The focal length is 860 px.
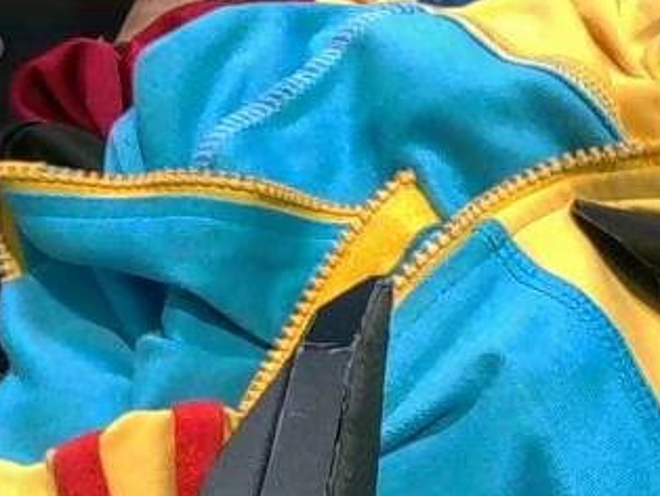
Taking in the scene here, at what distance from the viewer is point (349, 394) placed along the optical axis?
8.5cm

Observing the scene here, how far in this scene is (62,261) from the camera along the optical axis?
0.720ft

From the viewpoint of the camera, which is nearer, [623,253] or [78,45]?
[623,253]

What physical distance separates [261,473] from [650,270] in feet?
0.43

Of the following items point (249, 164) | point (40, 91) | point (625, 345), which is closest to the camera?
point (625, 345)

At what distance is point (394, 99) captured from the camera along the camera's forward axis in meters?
0.22

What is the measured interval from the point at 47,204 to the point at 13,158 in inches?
1.71

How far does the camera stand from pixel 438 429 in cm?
16.1

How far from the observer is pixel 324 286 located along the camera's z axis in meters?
0.20

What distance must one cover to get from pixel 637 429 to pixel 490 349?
3.0 cm

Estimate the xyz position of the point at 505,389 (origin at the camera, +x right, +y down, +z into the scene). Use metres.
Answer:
(0.032, 0.026, 0.156)

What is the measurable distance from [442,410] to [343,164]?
78 millimetres

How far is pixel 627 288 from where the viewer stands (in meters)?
0.18

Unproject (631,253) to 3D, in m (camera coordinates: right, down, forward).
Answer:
(0.066, 0.001, 0.182)

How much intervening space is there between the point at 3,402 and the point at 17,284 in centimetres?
3.2

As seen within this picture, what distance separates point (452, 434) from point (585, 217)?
0.06 metres

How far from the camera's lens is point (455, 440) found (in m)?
0.16

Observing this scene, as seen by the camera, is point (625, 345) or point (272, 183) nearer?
point (625, 345)

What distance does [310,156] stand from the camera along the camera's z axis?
0.22 meters

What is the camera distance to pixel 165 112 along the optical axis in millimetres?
232

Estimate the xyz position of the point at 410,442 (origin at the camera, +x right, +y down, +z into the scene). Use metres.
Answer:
(0.016, 0.036, 0.162)

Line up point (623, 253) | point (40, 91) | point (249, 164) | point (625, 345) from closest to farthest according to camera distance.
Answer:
1. point (625, 345)
2. point (623, 253)
3. point (249, 164)
4. point (40, 91)
